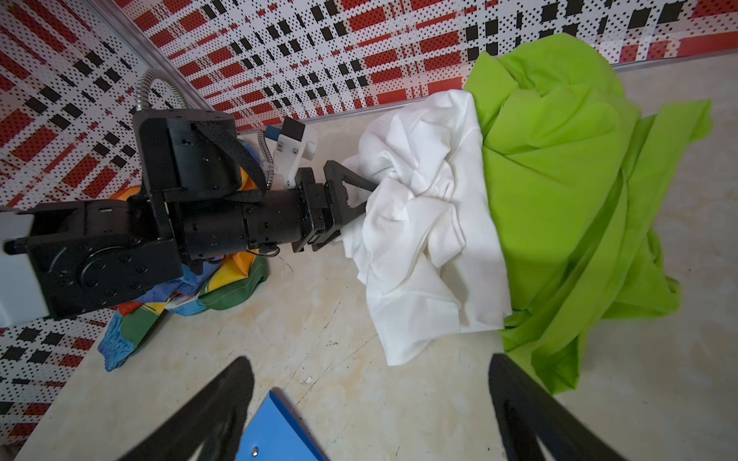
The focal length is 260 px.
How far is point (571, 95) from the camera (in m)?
0.207
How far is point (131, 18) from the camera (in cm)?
56.2
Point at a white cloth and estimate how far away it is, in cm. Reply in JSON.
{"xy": [421, 245], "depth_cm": 23.7}
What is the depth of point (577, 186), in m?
0.199
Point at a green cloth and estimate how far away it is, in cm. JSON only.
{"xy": [580, 162], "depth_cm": 19.8}
